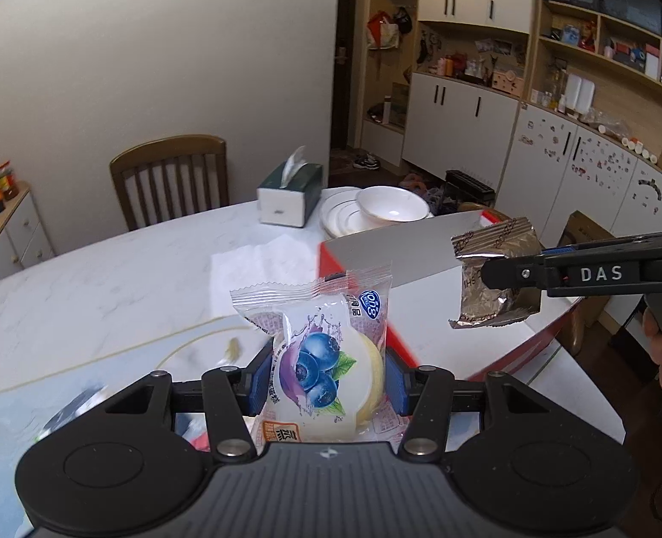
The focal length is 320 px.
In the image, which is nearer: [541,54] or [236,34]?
[236,34]

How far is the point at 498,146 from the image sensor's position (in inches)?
69.78

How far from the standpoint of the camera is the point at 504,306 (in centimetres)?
19.1

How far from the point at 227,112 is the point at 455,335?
3.628ft

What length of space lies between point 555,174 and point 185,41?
76.70 inches

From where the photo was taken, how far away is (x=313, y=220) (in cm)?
59.9

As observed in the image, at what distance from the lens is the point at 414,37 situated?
2070mm

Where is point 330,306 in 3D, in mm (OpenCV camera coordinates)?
(0, 16, 139)

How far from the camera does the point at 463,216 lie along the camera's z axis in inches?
17.32

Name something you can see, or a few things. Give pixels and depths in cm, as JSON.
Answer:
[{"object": "wooden chair", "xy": [169, 176], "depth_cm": 108.0}, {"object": "green tissue box", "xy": [289, 198], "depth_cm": 54.0}, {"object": "red-rimmed box", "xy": [399, 253], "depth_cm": 42.2}, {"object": "silver foil packet", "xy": [476, 299], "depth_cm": 20.5}, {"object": "white marble table", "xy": [118, 282], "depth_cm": 43.2}, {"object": "white paper napkin", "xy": [258, 265], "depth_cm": 47.7}]

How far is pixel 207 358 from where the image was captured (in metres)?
0.346

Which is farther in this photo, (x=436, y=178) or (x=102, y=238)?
(x=436, y=178)

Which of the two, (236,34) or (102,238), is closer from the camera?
(236,34)

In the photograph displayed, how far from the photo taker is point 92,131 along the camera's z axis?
811 mm

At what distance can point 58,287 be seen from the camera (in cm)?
40.9

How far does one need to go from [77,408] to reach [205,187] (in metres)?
0.992

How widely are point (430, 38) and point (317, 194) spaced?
94.04 inches

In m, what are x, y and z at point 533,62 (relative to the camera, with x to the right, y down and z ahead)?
(1.228, -1.264, 1.334)
